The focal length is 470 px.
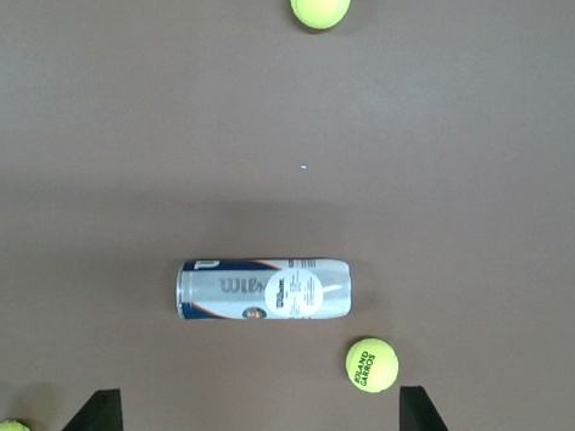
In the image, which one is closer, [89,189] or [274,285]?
[274,285]

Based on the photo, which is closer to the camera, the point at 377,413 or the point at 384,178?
the point at 384,178

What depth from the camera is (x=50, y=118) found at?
1.977 ft

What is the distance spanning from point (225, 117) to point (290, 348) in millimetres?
326

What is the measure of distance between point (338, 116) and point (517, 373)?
0.439 meters

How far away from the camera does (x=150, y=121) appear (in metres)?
0.601

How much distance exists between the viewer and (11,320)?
654 mm

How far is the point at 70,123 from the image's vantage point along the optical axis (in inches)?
23.75

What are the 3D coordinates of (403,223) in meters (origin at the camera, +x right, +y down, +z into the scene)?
(0.153, 0.011, 0.619)

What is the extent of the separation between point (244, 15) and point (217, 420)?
1.815ft

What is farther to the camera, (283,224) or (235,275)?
(283,224)

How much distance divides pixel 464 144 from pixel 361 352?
11.76 inches

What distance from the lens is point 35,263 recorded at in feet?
2.093

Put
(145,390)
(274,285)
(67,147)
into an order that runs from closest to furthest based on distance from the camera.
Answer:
(274,285) < (67,147) < (145,390)

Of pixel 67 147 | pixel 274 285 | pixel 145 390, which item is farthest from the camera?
pixel 145 390

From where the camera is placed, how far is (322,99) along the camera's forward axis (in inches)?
23.33

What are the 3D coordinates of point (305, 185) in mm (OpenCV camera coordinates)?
(23, -38, 613)

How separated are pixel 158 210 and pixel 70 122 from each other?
0.157 m

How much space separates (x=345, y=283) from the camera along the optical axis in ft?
1.893

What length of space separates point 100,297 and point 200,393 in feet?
0.642

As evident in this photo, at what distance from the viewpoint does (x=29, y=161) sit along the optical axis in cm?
61.3

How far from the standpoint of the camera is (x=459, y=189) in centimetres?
61.0

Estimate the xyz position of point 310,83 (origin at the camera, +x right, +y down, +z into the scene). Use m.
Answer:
(0.028, -0.164, 0.589)
